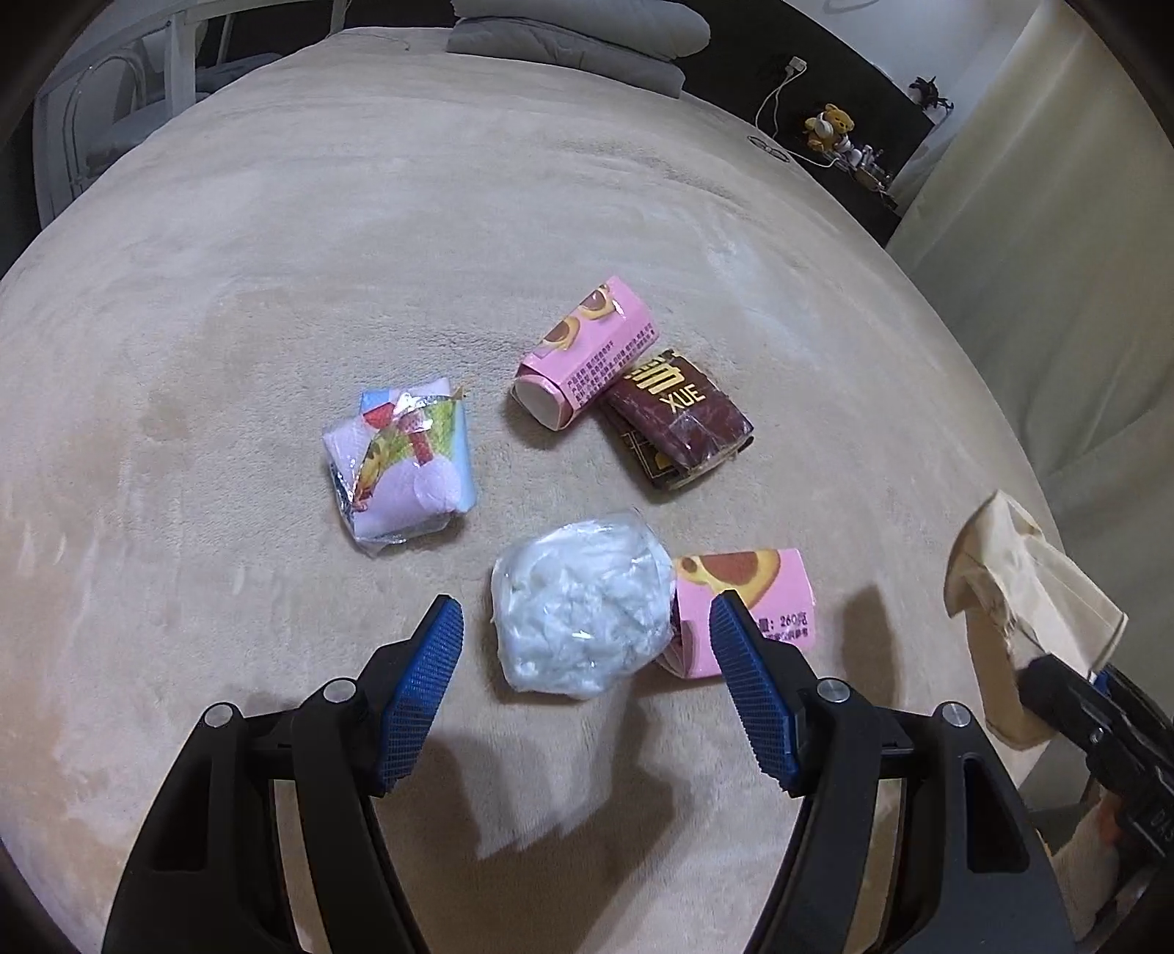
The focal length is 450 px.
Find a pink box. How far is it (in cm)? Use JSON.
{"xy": [588, 352], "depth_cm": 16.4}
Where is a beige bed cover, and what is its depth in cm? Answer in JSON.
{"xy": [294, 258], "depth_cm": 17.3}
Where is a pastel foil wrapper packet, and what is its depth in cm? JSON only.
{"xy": [401, 463], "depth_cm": 13.1}
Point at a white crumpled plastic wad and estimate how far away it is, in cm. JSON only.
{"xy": [578, 602], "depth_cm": 11.4}
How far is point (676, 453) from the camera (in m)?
0.17
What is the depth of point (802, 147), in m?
1.26
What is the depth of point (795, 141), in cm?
126.0
